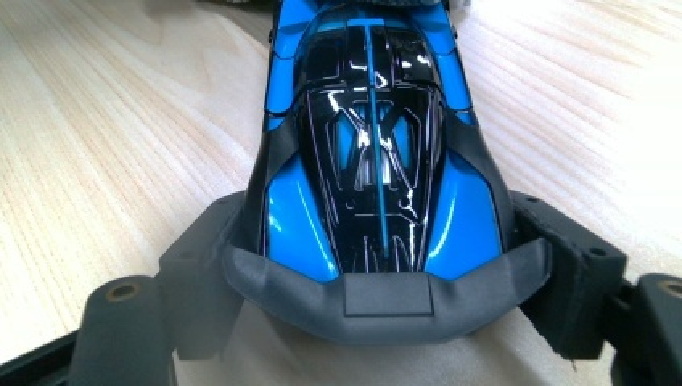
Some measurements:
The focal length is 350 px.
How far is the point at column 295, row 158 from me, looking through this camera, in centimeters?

The point at column 295, row 158 sits about 7.8 cm away.

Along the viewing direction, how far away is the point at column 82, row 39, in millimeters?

It's roughly 161 mm from the lens.

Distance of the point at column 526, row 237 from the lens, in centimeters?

Looks like 7.6 cm.

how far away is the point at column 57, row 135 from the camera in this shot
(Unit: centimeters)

Around 13.2 cm.

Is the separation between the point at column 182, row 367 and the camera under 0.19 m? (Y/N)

Y

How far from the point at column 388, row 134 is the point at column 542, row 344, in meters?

That's roughly 0.070 m.

